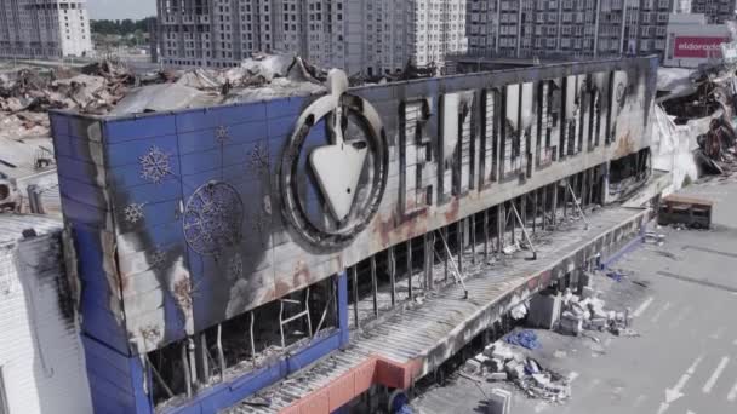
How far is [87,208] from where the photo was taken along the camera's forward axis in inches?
573

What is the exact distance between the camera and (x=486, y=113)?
2550 centimetres

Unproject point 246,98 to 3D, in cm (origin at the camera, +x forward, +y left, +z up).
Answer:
(2094, 373, 332)

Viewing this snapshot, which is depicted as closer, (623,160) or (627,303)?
(627,303)

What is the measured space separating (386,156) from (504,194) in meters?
8.17

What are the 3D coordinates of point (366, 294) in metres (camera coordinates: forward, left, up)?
(24.69, 0.07, -3.17)

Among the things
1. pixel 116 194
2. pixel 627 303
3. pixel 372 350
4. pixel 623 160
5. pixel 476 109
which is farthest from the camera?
pixel 623 160

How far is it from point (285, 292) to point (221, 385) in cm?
299

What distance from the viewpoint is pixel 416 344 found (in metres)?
20.8

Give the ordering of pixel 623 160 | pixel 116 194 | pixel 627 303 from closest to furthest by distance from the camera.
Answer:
pixel 116 194, pixel 627 303, pixel 623 160

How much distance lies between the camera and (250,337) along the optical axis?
1869 cm

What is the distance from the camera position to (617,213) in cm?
3525

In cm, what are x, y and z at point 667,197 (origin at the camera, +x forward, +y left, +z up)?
(4784, -2092, 64)

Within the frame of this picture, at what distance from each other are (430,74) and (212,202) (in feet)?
96.7

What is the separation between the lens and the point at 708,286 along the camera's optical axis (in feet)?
116

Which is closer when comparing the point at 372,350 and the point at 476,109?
the point at 372,350

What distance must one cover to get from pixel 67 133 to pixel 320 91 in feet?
22.5

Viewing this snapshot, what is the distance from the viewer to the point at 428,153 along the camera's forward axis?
2325 centimetres

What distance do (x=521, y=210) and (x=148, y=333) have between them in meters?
19.6

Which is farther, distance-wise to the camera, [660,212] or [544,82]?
[660,212]

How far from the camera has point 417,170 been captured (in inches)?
904

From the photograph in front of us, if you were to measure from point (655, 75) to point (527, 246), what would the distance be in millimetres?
15931

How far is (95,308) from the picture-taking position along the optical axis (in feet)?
50.1
